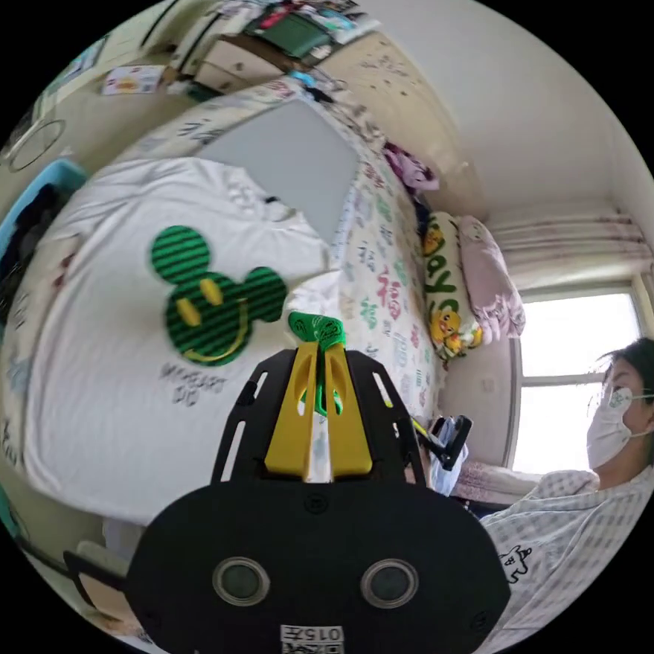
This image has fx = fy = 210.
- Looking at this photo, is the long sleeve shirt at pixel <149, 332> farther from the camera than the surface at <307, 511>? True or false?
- true
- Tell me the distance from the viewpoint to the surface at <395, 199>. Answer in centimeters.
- 106.0 centimeters
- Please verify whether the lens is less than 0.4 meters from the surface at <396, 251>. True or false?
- false
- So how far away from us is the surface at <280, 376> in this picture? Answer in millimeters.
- 94 millimeters
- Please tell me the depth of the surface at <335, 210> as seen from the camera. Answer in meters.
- 0.605 meters
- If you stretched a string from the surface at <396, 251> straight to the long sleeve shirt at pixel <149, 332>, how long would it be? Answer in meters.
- 0.962 meters
